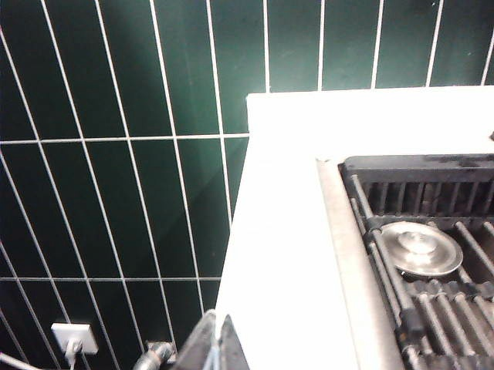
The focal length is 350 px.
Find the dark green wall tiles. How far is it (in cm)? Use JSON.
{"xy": [116, 193], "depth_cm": 63.1}
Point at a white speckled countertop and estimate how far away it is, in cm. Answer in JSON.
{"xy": [285, 255], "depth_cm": 28.2}
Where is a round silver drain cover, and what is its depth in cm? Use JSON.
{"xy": [421, 247], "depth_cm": 36.1}
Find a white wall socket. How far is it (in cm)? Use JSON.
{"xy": [74, 336], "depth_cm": 81.1}
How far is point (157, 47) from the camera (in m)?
0.511
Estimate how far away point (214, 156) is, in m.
0.585
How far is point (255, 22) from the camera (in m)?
0.489
